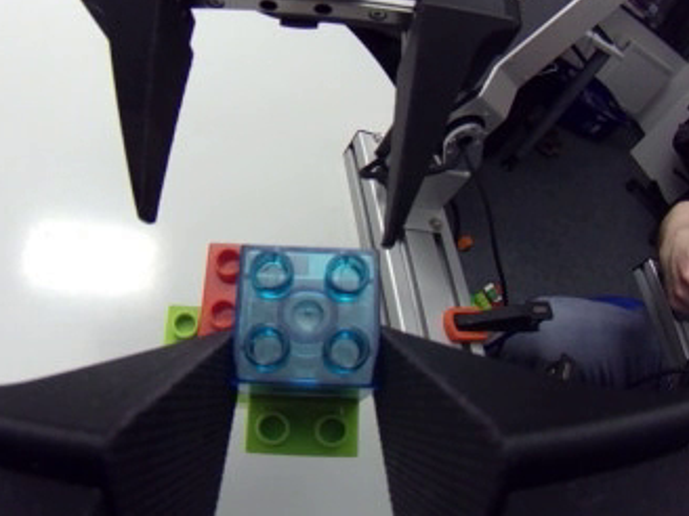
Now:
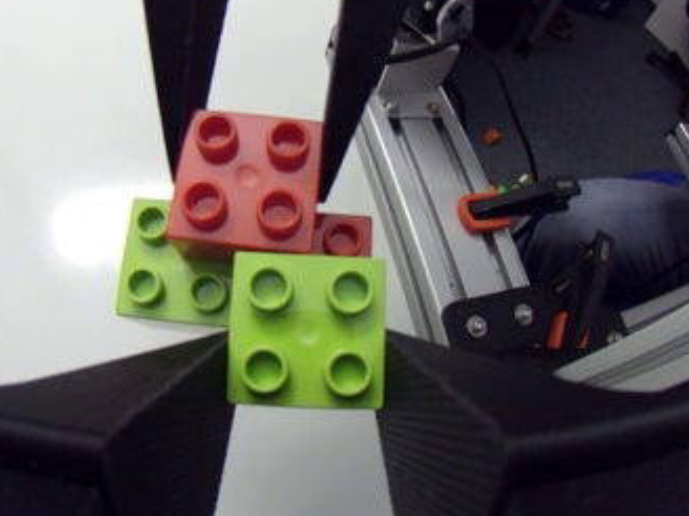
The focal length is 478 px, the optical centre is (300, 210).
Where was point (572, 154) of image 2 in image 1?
[539, 270]
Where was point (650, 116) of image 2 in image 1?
[620, 242]
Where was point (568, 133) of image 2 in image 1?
[539, 249]
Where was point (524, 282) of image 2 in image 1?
hidden
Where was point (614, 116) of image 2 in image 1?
[586, 238]
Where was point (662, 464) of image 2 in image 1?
on the gripper
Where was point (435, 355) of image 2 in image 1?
on the gripper
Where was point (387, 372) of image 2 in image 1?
on the gripper
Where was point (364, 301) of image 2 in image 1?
moved
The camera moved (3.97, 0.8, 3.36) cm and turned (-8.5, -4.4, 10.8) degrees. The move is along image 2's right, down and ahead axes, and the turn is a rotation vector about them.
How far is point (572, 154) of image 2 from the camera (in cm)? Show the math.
In image 1: (539, 270)
Lens distortion: too large to triangulate
Depth by eye ~ 150.2 cm
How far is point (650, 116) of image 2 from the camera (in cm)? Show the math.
In image 1: (620, 242)
Lens distortion: too large to triangulate
Depth by eye ~ 178.4 cm
